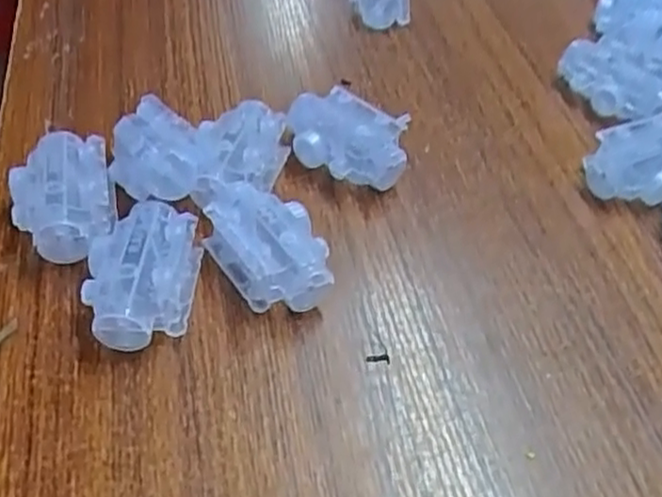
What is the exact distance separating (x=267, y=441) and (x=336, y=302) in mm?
75

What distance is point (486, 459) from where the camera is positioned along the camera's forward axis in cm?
29.1

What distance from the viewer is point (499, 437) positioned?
0.299 metres

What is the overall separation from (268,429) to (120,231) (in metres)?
0.110

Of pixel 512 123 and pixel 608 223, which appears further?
pixel 512 123

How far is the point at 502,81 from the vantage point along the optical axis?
0.463 m

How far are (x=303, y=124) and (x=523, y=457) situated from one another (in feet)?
0.651

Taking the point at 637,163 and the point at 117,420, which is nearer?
the point at 117,420

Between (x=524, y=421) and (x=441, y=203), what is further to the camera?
(x=441, y=203)

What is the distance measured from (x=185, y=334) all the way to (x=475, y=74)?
264mm

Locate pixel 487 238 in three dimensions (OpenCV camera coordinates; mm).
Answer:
(81, -5, 374)

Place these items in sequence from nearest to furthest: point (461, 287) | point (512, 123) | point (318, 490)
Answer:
1. point (318, 490)
2. point (461, 287)
3. point (512, 123)

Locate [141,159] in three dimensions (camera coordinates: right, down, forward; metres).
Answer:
(-0.089, -0.041, 0.339)

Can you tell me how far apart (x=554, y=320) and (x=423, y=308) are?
63 mm

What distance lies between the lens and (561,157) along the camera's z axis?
42.2cm

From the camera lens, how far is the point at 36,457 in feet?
0.903

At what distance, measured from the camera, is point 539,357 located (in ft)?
1.072

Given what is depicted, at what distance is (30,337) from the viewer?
12.12 inches

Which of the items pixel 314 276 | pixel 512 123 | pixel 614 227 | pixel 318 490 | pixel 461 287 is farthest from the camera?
pixel 512 123

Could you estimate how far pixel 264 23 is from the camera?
0.463 metres

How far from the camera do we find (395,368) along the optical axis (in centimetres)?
31.5

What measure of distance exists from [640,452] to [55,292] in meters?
0.262

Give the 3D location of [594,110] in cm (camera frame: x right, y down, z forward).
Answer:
(16.3, -8.5, 44.9)
